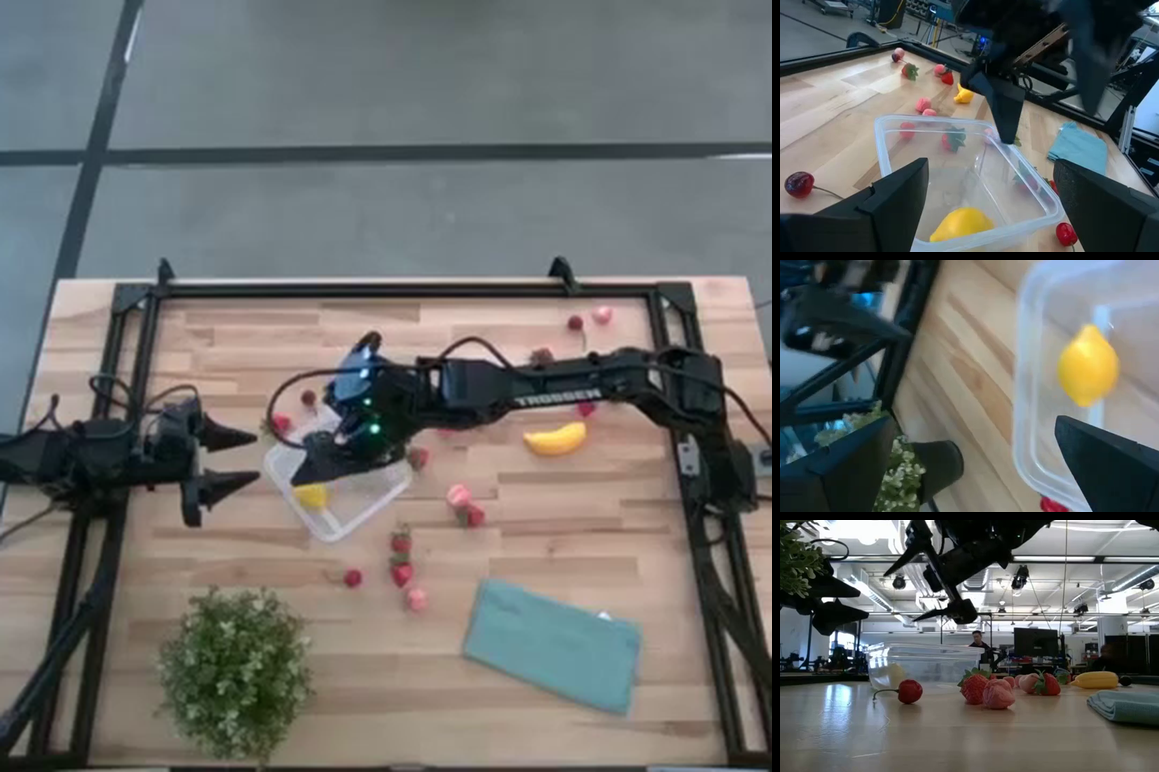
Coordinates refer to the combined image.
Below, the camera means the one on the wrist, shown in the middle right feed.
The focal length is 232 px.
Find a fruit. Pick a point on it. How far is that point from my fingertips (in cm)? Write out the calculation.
Where the fingertips would meet: pixel (983, 426), depth ≈ 10.9 cm
Fruit: pixel (1089, 366), depth ≈ 18.0 cm
Forward = object depth - fingertip depth = 18.0 - 10.9 = 7.1 cm
Right of the fingertips ≈ 9.0 cm
Down from the fingertips ≈ -3.5 cm
Straight-line distance = √(forward² + right² + down²) = √(7.1² + 9.0² + (-3.5)²) = 12.0 cm
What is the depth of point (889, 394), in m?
0.520
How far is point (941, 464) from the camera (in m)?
0.316
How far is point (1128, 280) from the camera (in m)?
0.174
